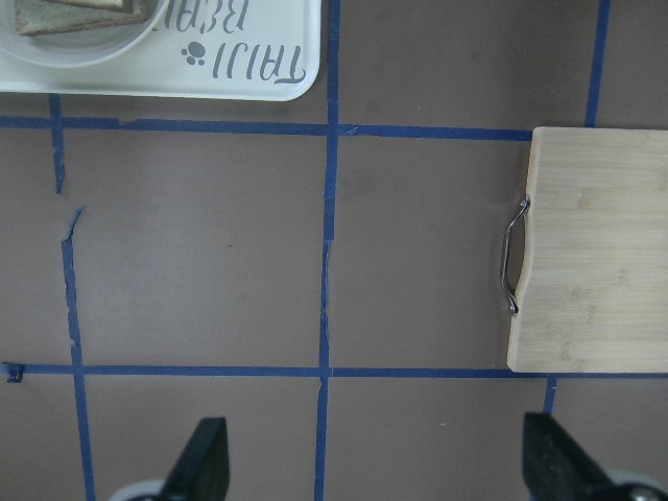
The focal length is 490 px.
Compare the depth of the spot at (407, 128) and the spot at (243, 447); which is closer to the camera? The spot at (407, 128)
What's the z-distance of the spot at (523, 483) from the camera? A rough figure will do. 53 cm
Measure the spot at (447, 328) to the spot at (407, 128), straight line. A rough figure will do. 20 cm
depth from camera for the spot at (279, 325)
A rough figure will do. 48 cm
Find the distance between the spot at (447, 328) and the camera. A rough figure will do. 48 cm
